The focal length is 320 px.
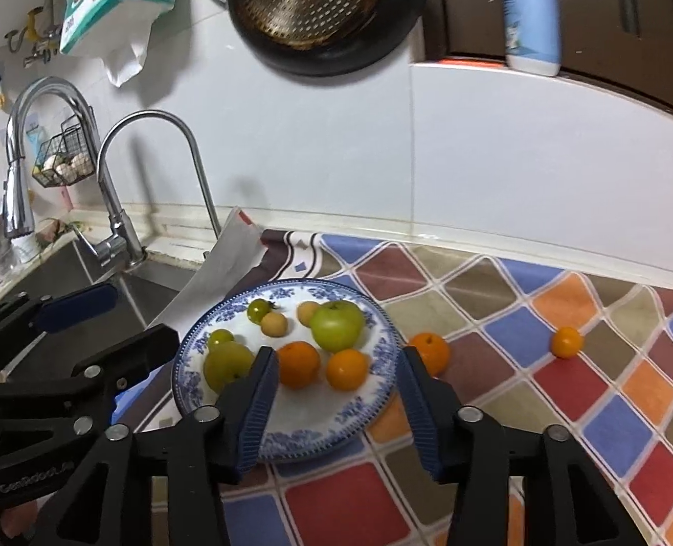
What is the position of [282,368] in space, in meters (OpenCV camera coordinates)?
(-0.044, 0.079, 0.249)

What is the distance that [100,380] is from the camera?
3.31 inches

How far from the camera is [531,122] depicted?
246mm

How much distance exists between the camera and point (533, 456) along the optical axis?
0.061m

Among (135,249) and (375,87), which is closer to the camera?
(375,87)

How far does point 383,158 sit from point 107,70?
46.4 centimetres

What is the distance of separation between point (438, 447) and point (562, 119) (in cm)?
32.4

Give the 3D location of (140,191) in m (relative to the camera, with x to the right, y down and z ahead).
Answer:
(-0.412, -0.170, 0.555)

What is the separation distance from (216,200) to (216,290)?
182 millimetres

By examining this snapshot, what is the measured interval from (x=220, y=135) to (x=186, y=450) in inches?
17.27

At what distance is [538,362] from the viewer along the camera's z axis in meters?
0.252

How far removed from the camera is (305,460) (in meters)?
0.209

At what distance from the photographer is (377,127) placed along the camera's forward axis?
31.9cm

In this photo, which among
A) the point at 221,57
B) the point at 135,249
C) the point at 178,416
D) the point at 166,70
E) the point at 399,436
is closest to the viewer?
the point at 399,436

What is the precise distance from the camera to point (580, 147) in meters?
0.234

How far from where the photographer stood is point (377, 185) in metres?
0.361

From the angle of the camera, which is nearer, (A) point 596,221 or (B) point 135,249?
(A) point 596,221

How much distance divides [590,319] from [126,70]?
71.4 centimetres

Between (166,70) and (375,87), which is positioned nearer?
(375,87)

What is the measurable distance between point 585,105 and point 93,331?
2.297 ft

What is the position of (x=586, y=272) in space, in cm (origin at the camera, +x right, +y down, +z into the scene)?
(28.8, 0.1, 28.0)

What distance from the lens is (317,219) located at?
1.388ft

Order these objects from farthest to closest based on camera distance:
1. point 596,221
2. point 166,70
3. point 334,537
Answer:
point 166,70
point 596,221
point 334,537
